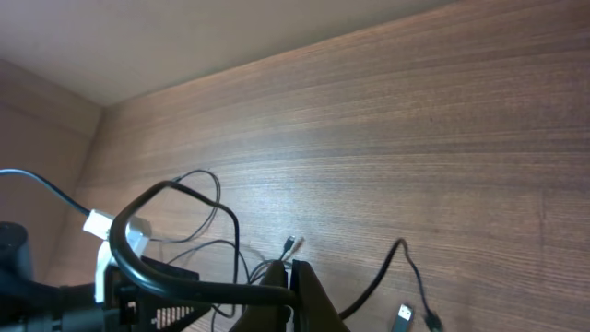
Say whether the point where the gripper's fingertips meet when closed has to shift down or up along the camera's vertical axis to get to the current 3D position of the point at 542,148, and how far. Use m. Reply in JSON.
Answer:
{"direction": "up", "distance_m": 0.054}

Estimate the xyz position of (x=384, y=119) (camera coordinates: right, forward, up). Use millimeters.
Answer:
(136, 437, 67)

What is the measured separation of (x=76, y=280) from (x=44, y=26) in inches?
23.41

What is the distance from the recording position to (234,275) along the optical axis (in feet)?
1.597

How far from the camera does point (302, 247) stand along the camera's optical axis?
1.440 feet

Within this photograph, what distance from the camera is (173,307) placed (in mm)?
308

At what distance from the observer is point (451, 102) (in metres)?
0.394

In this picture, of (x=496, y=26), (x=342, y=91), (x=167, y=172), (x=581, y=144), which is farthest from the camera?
(x=167, y=172)

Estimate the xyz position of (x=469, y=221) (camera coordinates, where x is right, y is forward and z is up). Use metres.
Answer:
(0.203, 0.339, -0.065)

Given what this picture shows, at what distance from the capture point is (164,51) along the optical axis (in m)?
0.669

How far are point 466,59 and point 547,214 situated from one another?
0.218m

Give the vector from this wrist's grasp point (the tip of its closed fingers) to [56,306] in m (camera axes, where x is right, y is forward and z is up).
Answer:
(-0.211, 0.170, -0.092)

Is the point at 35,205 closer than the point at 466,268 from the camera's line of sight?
No

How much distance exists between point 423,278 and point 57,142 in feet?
3.406

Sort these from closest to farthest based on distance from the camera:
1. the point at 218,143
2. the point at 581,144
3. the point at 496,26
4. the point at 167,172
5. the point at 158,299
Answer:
the point at 158,299
the point at 581,144
the point at 496,26
the point at 218,143
the point at 167,172

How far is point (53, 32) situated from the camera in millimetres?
651

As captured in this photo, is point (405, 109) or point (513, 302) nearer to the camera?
point (513, 302)

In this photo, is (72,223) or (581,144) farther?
(72,223)

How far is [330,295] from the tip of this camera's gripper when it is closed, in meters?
0.334

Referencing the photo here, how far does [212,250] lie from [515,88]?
50.9 cm

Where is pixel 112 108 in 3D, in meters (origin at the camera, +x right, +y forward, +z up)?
(-0.580, 0.956, 0.183)

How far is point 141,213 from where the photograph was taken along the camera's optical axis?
683 mm

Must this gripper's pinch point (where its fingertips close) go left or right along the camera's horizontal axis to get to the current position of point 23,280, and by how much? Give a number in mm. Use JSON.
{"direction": "left", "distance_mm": 223}

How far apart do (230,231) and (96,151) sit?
650mm

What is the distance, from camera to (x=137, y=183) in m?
0.729

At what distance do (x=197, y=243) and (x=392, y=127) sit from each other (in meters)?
0.398

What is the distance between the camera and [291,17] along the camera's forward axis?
1.750 ft
